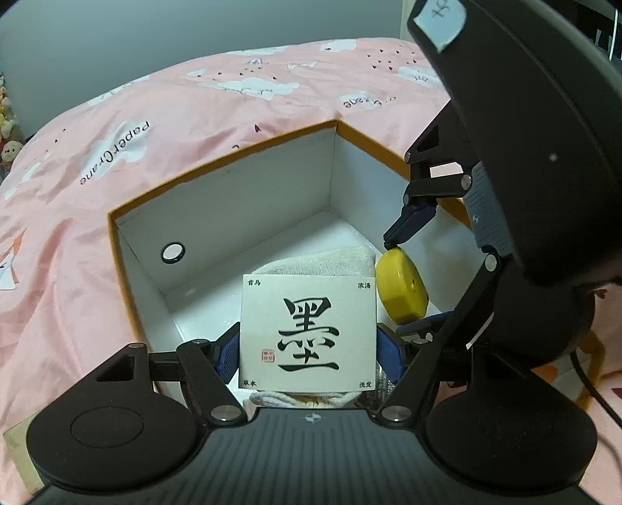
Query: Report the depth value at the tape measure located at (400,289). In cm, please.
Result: 17.5 cm
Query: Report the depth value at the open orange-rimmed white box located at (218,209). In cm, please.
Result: 22.4 cm
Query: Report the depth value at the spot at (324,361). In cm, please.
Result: 11.6 cm
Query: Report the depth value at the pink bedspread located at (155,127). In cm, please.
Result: 40.4 cm
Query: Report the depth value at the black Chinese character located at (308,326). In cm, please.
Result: 12.0 cm
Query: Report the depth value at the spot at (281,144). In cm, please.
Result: 21.9 cm
